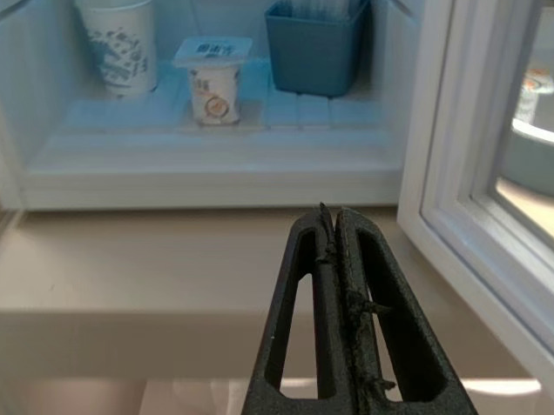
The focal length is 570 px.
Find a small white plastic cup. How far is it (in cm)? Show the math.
Position in the image: (116, 5)
Opposite edges: (91, 40), (154, 39)
Span in pixels = √((154 - 91)² + (40 - 39)²) = 63 px
Actual span ≈ 5.7 cm
Depth = focal length × actual span / span in pixels = 570 × 5.7 / 63 = 51.6 cm
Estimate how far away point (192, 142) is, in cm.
49.5
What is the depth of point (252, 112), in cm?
52.6
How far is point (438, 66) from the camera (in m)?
0.360
